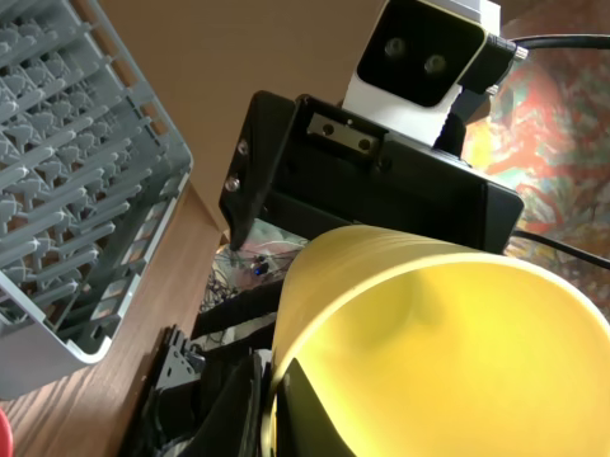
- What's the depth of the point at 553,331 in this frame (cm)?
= 10.5
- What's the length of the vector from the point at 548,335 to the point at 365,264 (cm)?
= 5.3
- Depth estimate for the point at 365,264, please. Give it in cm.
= 9.2
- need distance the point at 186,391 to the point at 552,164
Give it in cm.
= 355.4
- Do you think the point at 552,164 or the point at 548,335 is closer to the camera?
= point at 548,335
